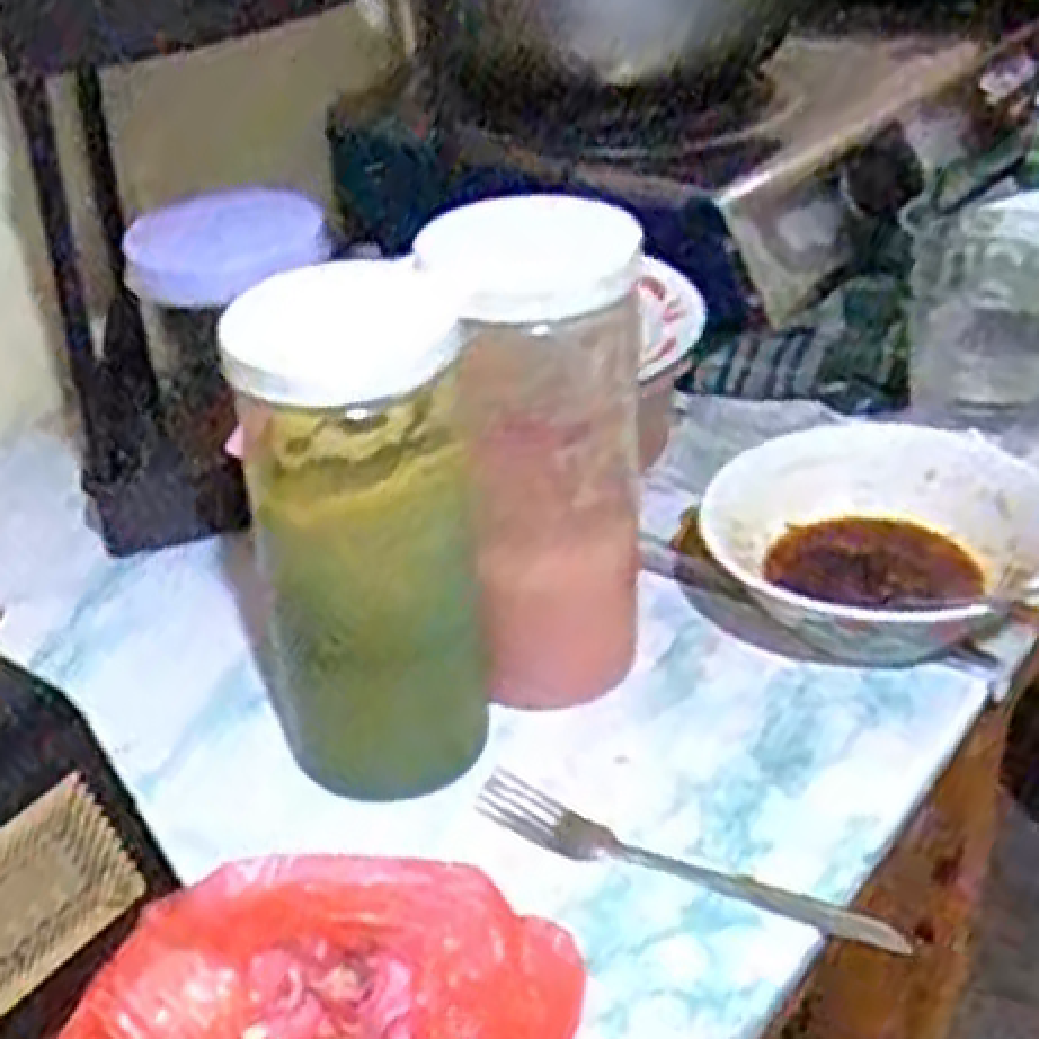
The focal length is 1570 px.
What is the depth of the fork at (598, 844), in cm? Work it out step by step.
Edge pixels: (481, 785), (907, 954)
Physical size ≈ 18.1 cm
Size in the image = √((907 − 481)² + (954 − 785)²) = 458 px
Depth = focal length × physical size / size in the image = 1570 × 18.1 / 458 = 62.0 cm
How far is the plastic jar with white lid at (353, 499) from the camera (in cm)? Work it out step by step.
Edge pixels: (329, 262), (409, 798)
Physical size ≈ 22.6 cm
Size in the image = √((409 − 329)² + (798 − 262)²) = 542 px
Depth = focal length × physical size / size in the image = 1570 × 22.6 / 542 = 65.5 cm
